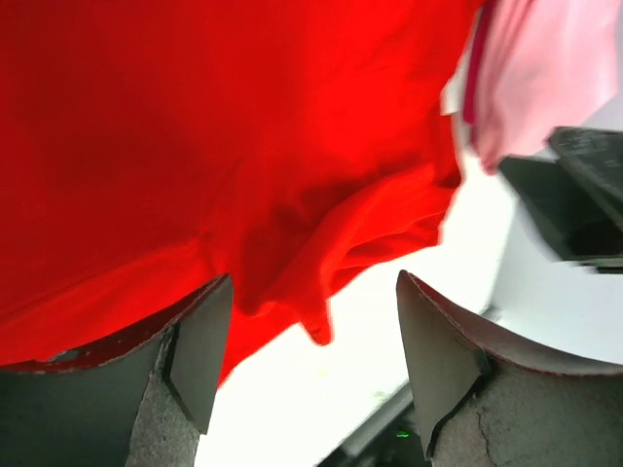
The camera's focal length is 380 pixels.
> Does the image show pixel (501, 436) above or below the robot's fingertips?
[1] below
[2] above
1
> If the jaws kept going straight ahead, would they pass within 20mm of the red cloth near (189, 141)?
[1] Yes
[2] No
2
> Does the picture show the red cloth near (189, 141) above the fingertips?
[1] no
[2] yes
2
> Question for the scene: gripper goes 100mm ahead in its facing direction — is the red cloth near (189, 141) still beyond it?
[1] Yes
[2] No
2
